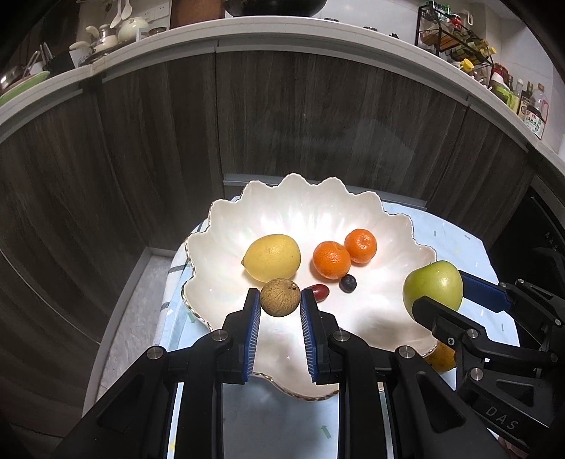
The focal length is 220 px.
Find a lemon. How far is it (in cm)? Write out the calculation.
Position in the image: (273, 257)
Edge pixels: (241, 263), (299, 252)
Apparent size = √((299 − 241)² + (263 − 252)²) = 59 px
True size ≈ 6.3 cm
Depth = focal length × true size / apparent size = 220 × 6.3 / 59 = 23.5 cm
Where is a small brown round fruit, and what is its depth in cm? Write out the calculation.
Position in the image: (279, 297)
Edge pixels: (259, 297), (300, 297)
Apparent size = 300 − 259 = 41 px
True size ≈ 2.2 cm
Depth = focal length × true size / apparent size = 220 × 2.2 / 41 = 11.8 cm
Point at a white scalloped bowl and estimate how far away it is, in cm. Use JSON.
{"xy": [314, 214], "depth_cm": 31.1}
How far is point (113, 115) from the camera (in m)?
0.383
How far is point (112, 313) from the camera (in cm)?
55.8
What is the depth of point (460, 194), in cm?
47.2
